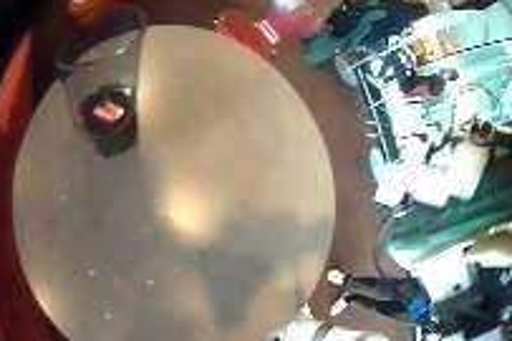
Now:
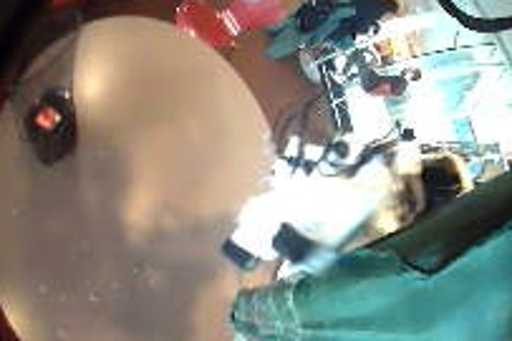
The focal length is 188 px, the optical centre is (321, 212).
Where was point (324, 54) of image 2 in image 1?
[359, 57]
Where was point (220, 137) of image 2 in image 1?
[277, 138]
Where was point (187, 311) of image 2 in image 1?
[244, 299]
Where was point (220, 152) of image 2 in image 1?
[278, 152]
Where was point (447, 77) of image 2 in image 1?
[483, 74]
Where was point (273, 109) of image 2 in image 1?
[318, 112]
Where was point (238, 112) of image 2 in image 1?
[291, 115]
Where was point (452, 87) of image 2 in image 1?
[489, 84]
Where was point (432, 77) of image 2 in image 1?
[468, 75]
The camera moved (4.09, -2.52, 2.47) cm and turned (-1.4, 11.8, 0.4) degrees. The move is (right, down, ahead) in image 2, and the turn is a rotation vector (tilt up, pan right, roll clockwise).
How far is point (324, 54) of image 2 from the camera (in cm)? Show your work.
Same point in image 1: (359, 57)
Lens distortion: too large to triangulate
Depth by eye ≈ 246.0 cm
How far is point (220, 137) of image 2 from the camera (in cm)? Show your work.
Same point in image 1: (277, 138)
Lens distortion: too large to triangulate
Depth by eye ≈ 45.2 cm
